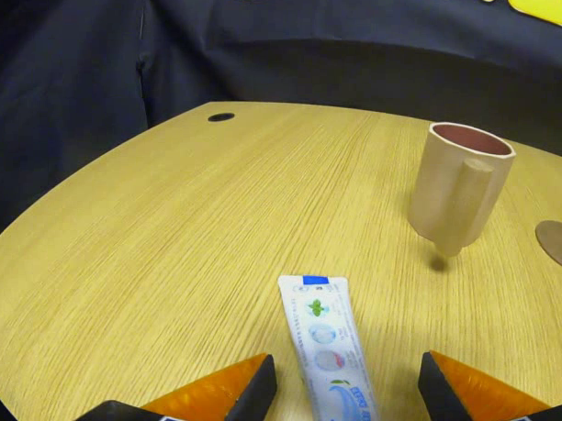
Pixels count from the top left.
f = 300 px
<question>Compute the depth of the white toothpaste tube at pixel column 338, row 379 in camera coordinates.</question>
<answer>12.1 cm.</answer>
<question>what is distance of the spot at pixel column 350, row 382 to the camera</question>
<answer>11.8 cm.</answer>
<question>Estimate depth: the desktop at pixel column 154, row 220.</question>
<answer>26.9 cm.</answer>
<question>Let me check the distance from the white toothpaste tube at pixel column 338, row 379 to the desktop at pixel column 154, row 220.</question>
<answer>22.7 cm.</answer>
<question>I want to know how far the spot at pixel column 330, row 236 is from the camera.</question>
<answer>23.1 cm.</answer>
